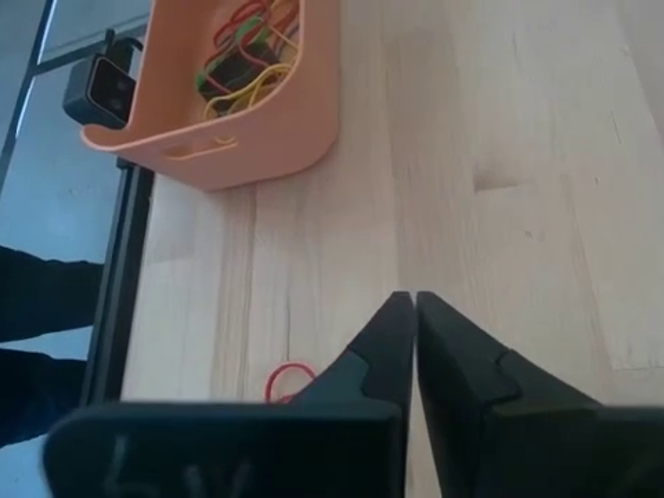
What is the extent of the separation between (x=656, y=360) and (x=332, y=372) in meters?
0.18

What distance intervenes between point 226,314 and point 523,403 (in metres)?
0.24

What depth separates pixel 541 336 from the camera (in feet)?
0.67

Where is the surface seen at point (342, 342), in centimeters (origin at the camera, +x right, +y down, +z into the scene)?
(0.6, 5.0, 24.2)

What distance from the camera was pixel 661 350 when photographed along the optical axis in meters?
0.18

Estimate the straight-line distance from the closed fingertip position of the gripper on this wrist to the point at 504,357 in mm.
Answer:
36

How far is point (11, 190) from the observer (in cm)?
190.7

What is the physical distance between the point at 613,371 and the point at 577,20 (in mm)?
202

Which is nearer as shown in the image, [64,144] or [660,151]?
[660,151]

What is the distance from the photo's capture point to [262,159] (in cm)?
26.7

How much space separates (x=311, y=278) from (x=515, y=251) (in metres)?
0.11

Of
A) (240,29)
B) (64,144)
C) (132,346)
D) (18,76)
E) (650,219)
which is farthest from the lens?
(18,76)

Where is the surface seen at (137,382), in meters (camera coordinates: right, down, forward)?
(-0.119, 0.082, 0.288)

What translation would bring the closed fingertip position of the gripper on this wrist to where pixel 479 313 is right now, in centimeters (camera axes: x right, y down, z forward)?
(5.4, 1.3, 11.1)

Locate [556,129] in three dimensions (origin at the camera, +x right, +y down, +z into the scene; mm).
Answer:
(123, -65, 236)

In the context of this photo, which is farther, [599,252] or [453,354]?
[599,252]

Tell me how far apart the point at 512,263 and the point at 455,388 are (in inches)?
6.36

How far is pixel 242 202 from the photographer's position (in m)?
0.31

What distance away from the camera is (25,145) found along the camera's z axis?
1.99 meters

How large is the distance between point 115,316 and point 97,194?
153.6 centimetres

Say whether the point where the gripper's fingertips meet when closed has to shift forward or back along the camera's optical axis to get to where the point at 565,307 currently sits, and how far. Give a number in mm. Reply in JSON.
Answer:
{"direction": "forward", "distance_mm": 96}

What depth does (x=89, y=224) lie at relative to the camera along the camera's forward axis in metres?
1.62

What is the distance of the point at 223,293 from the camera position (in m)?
0.29

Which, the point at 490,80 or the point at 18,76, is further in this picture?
the point at 18,76

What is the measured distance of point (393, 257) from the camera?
0.814 feet

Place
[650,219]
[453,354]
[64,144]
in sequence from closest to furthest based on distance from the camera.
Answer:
[453,354] < [650,219] < [64,144]

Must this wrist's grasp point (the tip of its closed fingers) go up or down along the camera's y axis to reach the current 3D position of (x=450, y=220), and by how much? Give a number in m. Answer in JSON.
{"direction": "up", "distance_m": 0.034}
